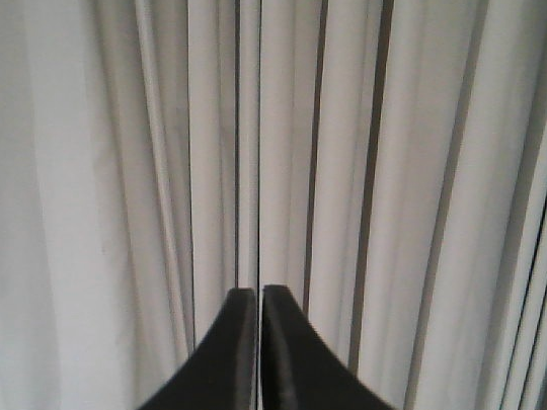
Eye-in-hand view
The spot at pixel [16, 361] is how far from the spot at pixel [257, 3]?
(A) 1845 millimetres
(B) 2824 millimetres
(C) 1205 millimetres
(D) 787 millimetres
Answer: (D) 787 millimetres
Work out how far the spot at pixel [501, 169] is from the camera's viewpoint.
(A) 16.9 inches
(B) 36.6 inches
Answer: (B) 36.6 inches
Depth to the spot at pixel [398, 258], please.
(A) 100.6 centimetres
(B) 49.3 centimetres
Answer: (A) 100.6 centimetres
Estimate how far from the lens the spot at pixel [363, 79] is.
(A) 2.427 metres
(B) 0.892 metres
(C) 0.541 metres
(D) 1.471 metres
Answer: (B) 0.892 metres
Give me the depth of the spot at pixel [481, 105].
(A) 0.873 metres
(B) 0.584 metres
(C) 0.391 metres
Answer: (A) 0.873 metres
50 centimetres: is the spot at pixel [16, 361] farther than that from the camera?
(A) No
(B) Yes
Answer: (B) Yes
